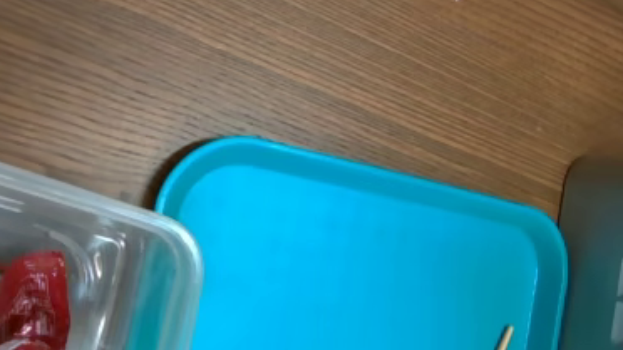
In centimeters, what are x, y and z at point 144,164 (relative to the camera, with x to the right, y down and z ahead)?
(-8.7, -0.5, 28.5)

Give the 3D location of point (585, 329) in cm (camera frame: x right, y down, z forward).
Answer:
(19.6, 11.0, 38.0)

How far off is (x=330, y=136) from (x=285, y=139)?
3.0 centimetres

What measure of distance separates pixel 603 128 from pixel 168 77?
1.137 feet

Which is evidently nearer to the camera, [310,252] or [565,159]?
[310,252]

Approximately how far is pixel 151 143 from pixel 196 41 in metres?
0.061

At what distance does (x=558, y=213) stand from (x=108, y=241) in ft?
1.076

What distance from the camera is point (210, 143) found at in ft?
0.948

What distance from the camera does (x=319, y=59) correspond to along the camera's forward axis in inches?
13.13

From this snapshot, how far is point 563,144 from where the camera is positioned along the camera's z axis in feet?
1.388

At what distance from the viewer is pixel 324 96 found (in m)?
0.334

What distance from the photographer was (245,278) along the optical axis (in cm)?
30.3

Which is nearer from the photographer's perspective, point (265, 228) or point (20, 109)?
point (20, 109)

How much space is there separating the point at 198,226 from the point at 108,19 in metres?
0.115

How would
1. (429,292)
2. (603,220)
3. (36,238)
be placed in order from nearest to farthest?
(36,238), (429,292), (603,220)

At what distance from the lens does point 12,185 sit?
0.243m

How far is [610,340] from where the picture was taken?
14.29 inches

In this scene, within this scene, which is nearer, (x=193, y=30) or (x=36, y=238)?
(x=36, y=238)

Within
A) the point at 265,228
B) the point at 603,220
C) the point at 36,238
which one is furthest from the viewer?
the point at 603,220

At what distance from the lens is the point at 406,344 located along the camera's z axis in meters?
0.348

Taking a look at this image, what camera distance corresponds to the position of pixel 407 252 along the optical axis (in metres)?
0.353

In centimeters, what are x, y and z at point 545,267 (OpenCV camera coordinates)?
(17.3, 6.9, 39.9)

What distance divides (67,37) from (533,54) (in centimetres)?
31.7
